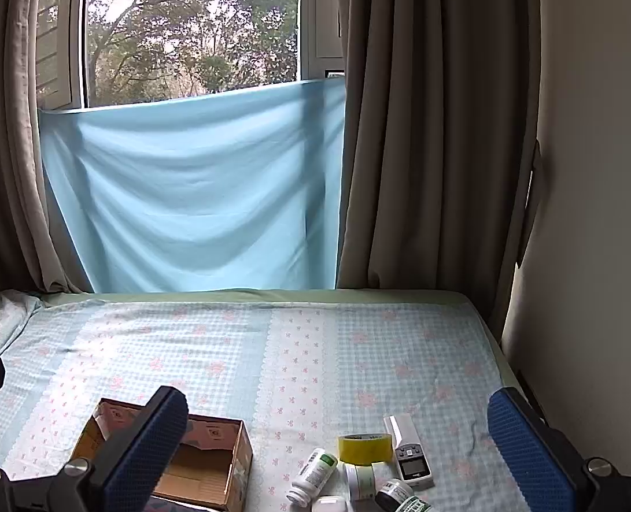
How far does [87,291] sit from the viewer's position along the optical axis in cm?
134.8

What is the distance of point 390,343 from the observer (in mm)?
852

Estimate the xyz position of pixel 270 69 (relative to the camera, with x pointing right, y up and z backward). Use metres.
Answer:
(-0.156, 0.623, -1.063)

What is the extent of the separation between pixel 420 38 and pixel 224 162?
73.0 centimetres

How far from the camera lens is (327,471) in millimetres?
524

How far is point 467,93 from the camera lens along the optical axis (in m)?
0.844

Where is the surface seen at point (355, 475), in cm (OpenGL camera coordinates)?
(6.1, -34.7, -48.6)

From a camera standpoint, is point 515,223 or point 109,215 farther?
point 109,215

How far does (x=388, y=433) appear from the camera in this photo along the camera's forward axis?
23.87 inches

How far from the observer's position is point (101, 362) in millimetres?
813

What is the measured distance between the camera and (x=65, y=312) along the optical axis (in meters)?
0.994

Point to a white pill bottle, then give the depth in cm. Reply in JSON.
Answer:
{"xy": [312, 476], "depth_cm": 51.0}

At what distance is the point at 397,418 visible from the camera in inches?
24.92

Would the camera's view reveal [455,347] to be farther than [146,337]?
No

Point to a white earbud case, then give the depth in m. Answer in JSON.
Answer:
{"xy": [329, 507], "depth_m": 0.474}

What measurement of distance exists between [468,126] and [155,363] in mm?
1053

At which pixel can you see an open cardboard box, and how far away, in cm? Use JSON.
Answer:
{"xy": [197, 472], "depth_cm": 54.3}

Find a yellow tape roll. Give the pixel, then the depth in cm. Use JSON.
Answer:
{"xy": [365, 448], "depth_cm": 50.3}

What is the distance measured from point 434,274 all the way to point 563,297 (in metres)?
0.430

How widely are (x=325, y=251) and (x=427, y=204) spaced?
438 millimetres
